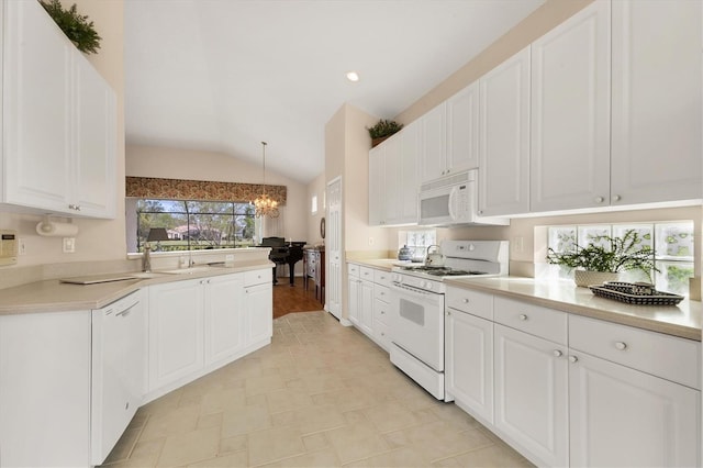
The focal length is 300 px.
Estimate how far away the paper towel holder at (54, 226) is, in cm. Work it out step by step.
Endpoints: (35, 226), (78, 228)
Actual size ≈ 28.9 cm
Size in pixels = √((78 − 35)² + (228 − 226)²) = 43 px
Distance from the camera = focal length × actual size ÷ size in pixels = 300 × 28.9 ÷ 43 = 201.6 cm
